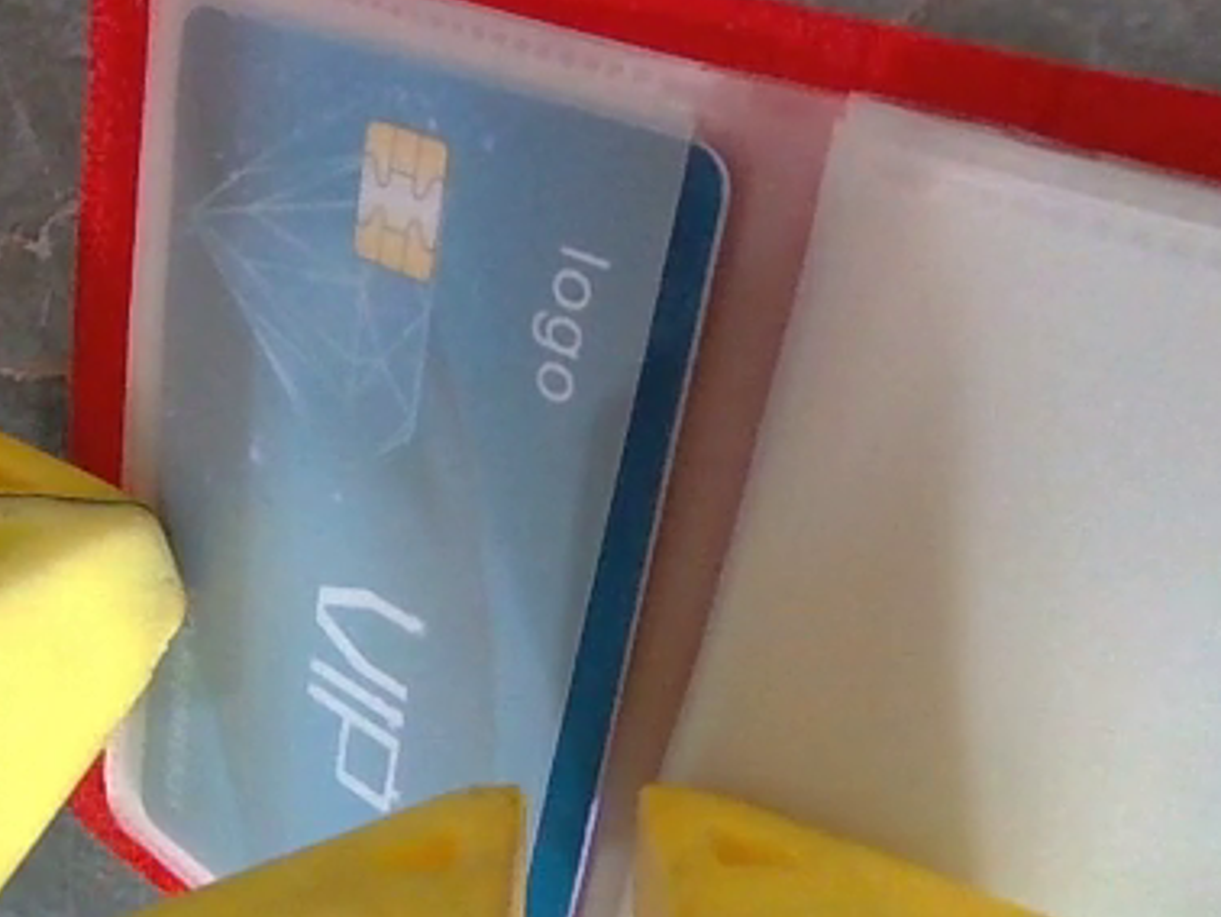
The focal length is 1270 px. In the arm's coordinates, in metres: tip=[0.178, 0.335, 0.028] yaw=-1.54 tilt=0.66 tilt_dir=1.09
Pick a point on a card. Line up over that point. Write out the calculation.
Card: at (437, 269)
Spot straight below the gripper: (622, 820)
Gap right in the picture ≈ -0.016 m
Gap up in the picture ≈ 0.042 m
Picture right, in the arm's axes = (cos(yaw), sin(yaw)) = (cos(-1.54), sin(-1.54)) = (0.031, -1.000)
Picture up, in the arm's axes = (-sin(yaw), cos(yaw)) = (1.000, 0.031)
Move = gap right × picture right + gap up × picture up = -0.016 × (0.031, -1.000) + 0.042 × (1.000, 0.031) = (0.042, 0.017) m
New position = tip + move = (0.178, 0.335) + (0.042, 0.017) = (0.220, 0.352) m
Length of the move = √(0.042² + 0.017²) = 0.045 m
Already lined up (within 0.02 m)? 0.045 ≥ 0.02, so no
